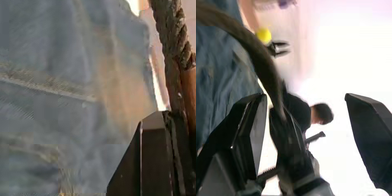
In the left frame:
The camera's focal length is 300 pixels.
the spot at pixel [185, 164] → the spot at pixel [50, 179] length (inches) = 5.5
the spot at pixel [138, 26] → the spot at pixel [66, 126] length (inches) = 13.3
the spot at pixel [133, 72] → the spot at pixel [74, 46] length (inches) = 6.7
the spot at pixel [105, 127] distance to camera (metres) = 0.297
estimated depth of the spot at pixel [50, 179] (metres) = 0.191
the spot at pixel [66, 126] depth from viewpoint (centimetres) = 23.5
